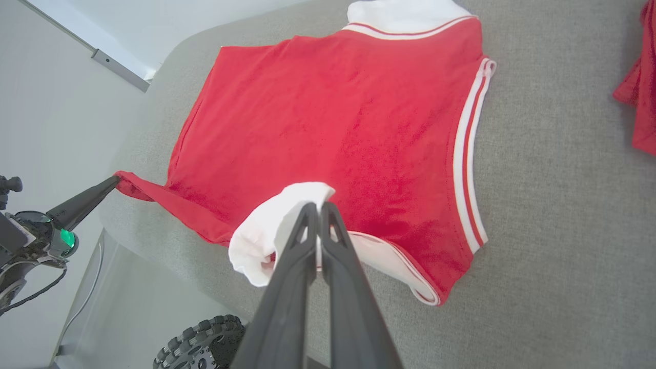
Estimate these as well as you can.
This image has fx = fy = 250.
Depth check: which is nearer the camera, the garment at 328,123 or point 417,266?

point 417,266

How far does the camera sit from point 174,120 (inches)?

17.5 in

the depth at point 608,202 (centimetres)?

16.5 cm

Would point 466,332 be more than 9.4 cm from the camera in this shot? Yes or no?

yes

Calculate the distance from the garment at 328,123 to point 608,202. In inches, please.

9.6 in

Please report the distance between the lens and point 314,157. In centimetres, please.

27.6 cm

